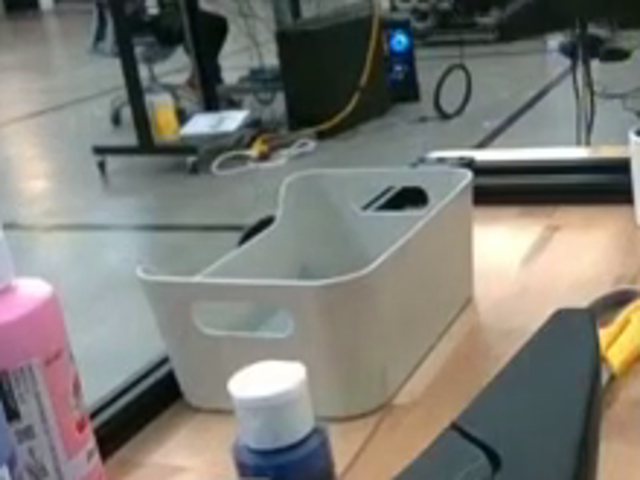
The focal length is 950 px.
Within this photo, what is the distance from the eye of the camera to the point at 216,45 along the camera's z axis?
4.438 meters

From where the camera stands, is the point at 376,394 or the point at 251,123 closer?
the point at 376,394

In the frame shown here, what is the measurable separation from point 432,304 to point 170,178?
147.07 inches

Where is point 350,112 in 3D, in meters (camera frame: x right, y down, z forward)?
(0.160, -0.623, 4.644)

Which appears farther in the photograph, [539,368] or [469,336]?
[469,336]

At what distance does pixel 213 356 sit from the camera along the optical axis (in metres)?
0.524

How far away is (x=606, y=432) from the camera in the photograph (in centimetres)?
44.0

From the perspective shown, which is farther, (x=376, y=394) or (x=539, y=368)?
(x=376, y=394)

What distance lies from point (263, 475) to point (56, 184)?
13.949 feet

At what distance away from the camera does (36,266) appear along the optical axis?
11.249 feet

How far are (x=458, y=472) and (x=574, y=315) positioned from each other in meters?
0.039

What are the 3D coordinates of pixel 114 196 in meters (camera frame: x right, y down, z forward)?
(-0.799, -0.184, 4.097)

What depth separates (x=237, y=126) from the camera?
427.9 cm

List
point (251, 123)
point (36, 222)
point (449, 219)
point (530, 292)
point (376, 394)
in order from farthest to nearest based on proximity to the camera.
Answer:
1. point (251, 123)
2. point (36, 222)
3. point (530, 292)
4. point (449, 219)
5. point (376, 394)

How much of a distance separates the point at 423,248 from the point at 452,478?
469 millimetres

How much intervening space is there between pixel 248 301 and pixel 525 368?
16.36 inches

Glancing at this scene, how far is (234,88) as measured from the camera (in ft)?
15.466

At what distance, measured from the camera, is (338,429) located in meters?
0.497

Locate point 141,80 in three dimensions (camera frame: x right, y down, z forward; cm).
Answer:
(-75.8, -71.0, 438.8)

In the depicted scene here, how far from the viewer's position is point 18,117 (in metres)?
5.578

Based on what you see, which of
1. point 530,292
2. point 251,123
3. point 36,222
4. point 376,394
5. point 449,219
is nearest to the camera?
point 376,394

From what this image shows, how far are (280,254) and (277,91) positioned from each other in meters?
4.139

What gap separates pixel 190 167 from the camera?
4355 mm
